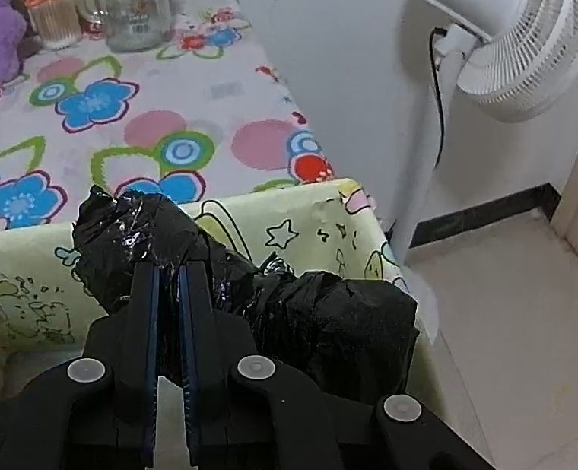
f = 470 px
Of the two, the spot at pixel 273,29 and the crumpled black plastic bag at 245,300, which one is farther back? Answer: The spot at pixel 273,29.
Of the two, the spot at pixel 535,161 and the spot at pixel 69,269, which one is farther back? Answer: The spot at pixel 535,161.
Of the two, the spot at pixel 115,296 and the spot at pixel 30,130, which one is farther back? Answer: The spot at pixel 30,130.
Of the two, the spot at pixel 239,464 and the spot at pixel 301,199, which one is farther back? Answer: The spot at pixel 301,199.
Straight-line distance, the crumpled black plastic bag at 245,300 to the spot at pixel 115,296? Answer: Around 38 millimeters.
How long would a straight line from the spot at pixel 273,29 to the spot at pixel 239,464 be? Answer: Around 683 millimeters.
